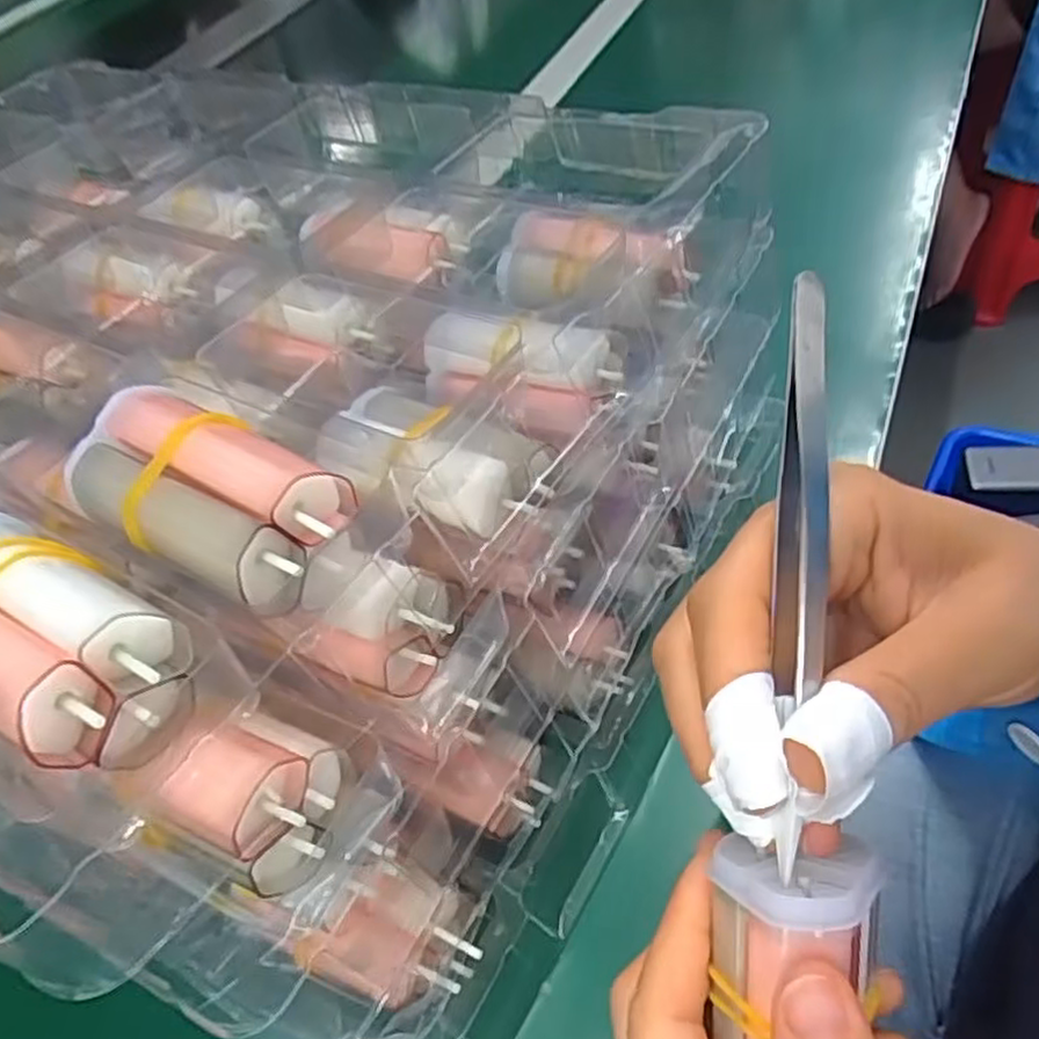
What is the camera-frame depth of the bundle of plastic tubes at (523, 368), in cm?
25.1
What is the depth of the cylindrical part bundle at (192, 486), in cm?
17.9
